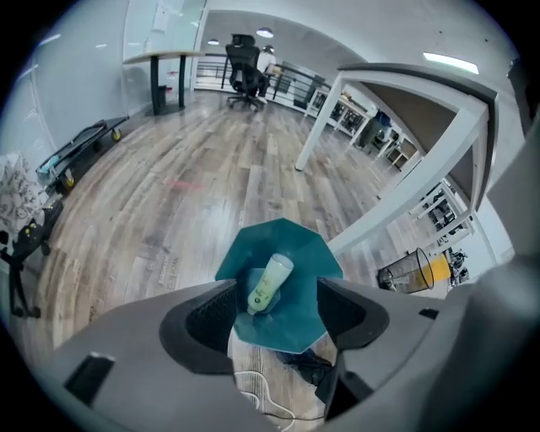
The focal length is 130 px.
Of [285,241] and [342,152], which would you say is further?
[342,152]

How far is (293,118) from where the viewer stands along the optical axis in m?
2.135

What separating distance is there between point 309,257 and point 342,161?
5.577 ft

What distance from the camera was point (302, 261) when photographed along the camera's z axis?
32.1 centimetres

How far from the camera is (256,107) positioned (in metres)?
1.708

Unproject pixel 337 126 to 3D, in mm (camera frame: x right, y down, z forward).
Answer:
(1679, -2490, 2924)

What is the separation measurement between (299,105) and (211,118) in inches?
131.83

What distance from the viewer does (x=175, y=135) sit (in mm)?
822

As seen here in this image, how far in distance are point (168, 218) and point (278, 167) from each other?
772 mm

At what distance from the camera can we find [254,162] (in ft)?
2.872

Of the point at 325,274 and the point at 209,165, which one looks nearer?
the point at 325,274

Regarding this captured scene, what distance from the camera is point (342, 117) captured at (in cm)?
271.4

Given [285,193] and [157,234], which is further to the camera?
[285,193]

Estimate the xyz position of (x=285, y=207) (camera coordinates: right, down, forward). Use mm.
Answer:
(52, -54, 714)

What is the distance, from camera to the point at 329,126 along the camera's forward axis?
3.031 metres

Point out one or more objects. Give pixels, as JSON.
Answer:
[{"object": "bin", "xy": [295, 321]}, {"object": "bottle", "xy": [270, 283]}]

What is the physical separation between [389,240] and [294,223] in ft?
3.748

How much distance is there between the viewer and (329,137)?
2161mm
